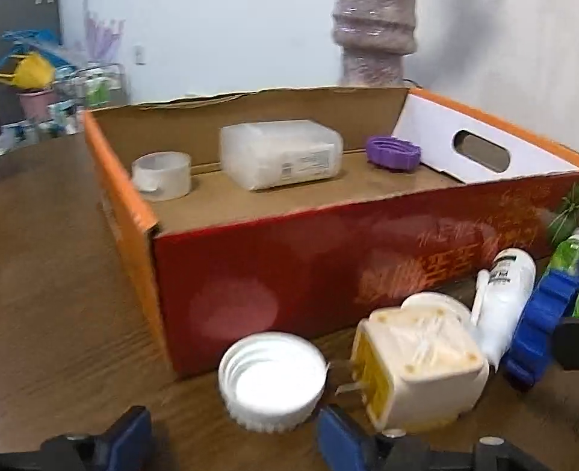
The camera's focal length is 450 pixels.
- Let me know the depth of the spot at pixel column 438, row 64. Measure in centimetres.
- 80.2cm
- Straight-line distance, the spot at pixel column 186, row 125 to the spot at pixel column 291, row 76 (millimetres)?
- 870mm
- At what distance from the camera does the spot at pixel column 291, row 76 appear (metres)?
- 1.151m
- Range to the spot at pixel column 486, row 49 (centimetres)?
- 71.6cm
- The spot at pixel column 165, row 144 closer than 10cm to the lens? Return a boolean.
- False
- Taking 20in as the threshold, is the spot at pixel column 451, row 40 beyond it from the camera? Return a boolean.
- True
